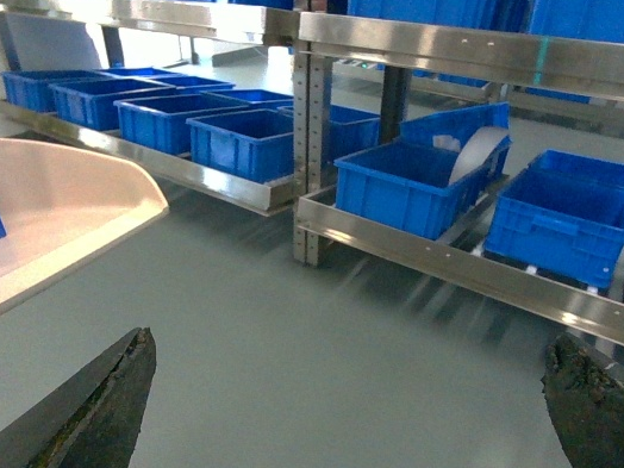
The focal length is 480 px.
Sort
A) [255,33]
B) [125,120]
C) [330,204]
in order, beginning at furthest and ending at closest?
1. [125,120]
2. [330,204]
3. [255,33]

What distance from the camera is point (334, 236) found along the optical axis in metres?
1.514

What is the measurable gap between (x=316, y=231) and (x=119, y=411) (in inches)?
57.92

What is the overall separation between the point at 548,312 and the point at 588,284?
0.132 m

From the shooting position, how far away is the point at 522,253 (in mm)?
1262

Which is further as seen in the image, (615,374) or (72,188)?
(72,188)

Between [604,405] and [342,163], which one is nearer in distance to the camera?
[604,405]

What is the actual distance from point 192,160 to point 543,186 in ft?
4.087

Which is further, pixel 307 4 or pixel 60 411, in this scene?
pixel 307 4

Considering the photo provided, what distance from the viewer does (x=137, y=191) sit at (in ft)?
1.020

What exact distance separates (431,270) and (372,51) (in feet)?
1.970

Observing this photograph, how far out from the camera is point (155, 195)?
0.310 m

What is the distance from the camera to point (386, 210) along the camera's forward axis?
1381mm

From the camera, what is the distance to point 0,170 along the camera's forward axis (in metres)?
0.307

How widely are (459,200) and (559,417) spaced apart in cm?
134.0

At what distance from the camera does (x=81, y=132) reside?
2.227m

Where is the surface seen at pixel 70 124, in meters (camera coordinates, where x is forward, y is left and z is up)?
(2.271, 1.165, 0.530)

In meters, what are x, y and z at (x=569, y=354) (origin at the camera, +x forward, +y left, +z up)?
(0.141, -0.077, -0.036)

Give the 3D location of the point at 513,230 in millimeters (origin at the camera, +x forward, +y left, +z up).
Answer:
(1250, -527, 9)

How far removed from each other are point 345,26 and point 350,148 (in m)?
0.769

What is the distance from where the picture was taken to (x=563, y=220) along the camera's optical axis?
1177 mm

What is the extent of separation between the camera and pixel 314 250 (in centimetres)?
178.5

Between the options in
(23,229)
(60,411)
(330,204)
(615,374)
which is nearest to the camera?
(60,411)
